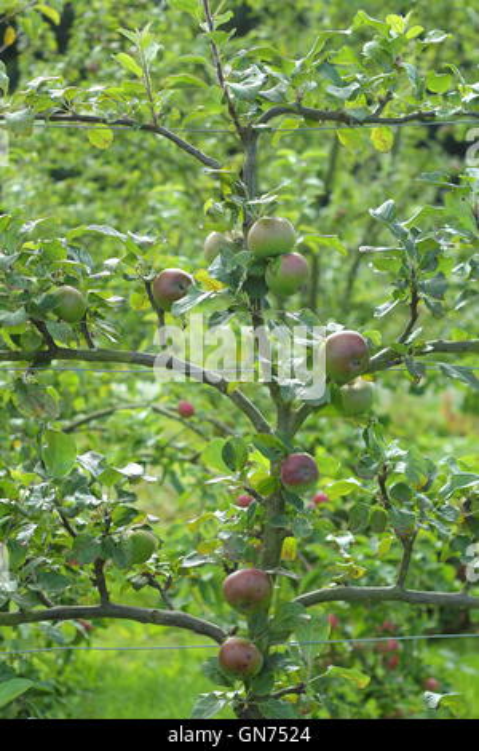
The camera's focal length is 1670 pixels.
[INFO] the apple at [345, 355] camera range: 7.4ft
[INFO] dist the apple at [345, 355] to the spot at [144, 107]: 1.6ft
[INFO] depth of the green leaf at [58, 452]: 7.8ft
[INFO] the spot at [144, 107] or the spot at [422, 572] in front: The spot at [144, 107]
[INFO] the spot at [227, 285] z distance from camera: 7.5ft
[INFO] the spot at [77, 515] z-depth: 8.0ft
